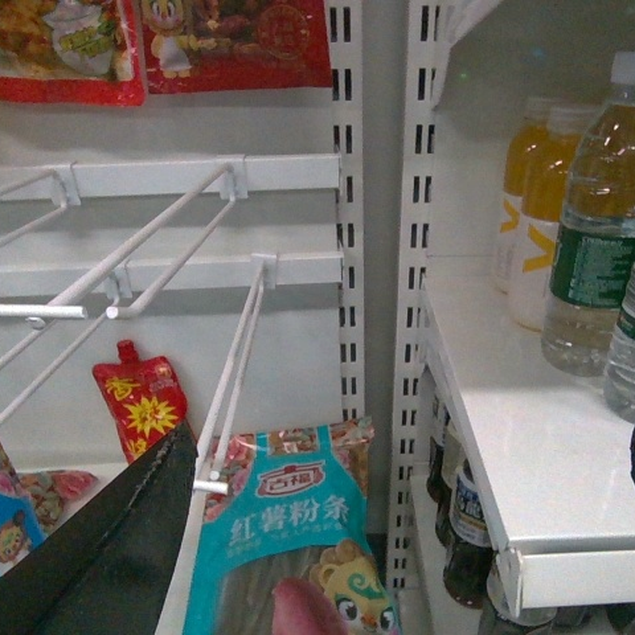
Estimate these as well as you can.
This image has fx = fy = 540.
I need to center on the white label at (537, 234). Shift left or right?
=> right
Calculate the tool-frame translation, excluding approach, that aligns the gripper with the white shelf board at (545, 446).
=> right by 11.2 cm, down by 17.2 cm
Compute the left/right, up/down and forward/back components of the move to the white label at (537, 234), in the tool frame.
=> right by 13.6 cm, down by 8.4 cm, forward by 34.1 cm
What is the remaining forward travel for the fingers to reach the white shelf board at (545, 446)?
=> 18.7 cm
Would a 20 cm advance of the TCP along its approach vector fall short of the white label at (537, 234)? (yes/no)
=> yes
